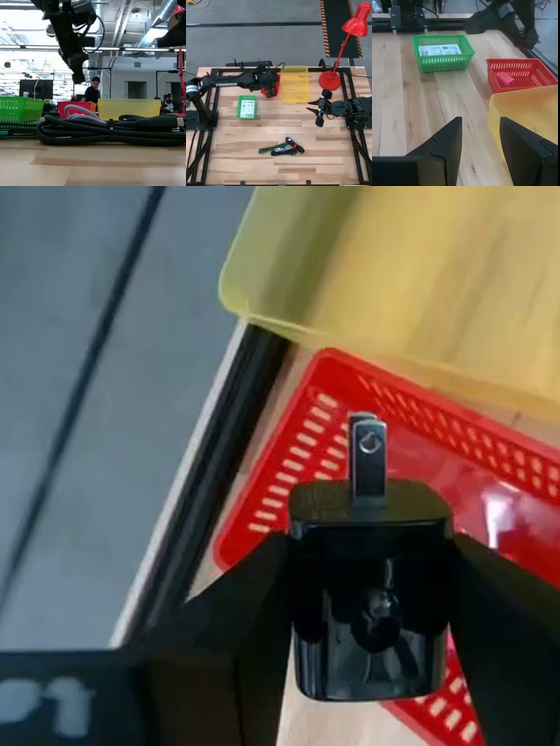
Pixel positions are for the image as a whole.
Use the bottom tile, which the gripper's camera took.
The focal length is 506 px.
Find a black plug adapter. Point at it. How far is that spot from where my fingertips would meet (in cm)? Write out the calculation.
Where the fingertips would meet: pixel (375, 558), depth ≈ 11.0 cm
Black plug adapter: pixel (369, 581), depth ≈ 9.4 cm
Ahead = object depth - fingertip depth = 9.4 - 11.0 = -1.6 cm
Right of the fingertips ≈ -0.2 cm
Down from the fingertips ≈ 0.2 cm
Straight-line distance = √(ahead² + right² + down²) = √((-1.6)² + (-0.2)² + 0.2²) = 1.6 cm
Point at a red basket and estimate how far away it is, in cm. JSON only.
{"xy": [511, 522], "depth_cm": 22.2}
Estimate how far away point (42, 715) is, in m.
0.036
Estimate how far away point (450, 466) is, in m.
0.239
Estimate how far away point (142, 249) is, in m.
1.722
